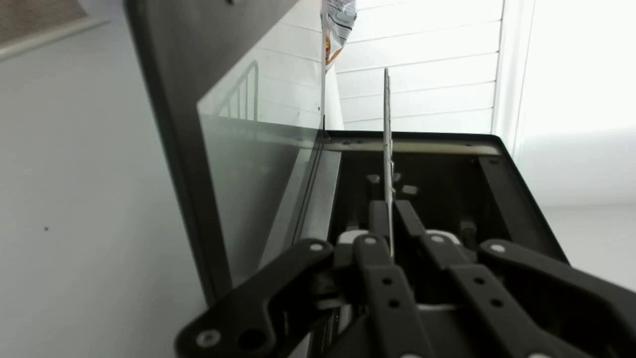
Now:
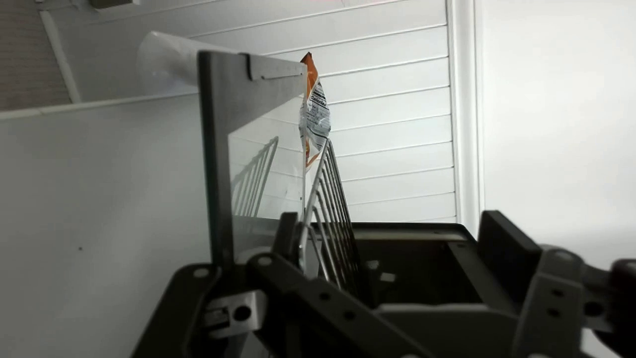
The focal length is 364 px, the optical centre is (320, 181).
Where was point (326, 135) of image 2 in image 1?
[350, 25]
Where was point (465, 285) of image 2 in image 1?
[492, 204]
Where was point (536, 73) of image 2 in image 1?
out of view
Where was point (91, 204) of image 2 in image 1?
[54, 174]
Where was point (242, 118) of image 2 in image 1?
[219, 65]
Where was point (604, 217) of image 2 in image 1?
out of view
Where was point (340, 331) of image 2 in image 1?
on the gripper
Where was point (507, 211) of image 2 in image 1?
[552, 103]
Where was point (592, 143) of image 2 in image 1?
out of view
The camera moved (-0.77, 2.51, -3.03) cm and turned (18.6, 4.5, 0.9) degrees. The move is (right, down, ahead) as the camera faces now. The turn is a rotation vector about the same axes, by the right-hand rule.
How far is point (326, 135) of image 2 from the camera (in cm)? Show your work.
Match in image 1: (350, 25)
Lens distortion: small
With the camera's turn undone = (350, 25) rotated by (-18.6, -4.5, -0.9) degrees = (319, 152)
Disparity in y = 152 - 135 = 17 px
Pixels from centre = 152 - 181 = -29 px
Depth = (focal length * move down - pixels from centre * move ahead) / disparity = (364 * 2.51 - (-29) * (-3.03)) / 17 = (913.64 - 87.87) / 17 = 825.77 / 17 = 48.6 cm
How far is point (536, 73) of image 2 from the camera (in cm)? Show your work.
Match in image 1: out of view, so can't triangulate
Depth by eye ≈ 103.1 cm
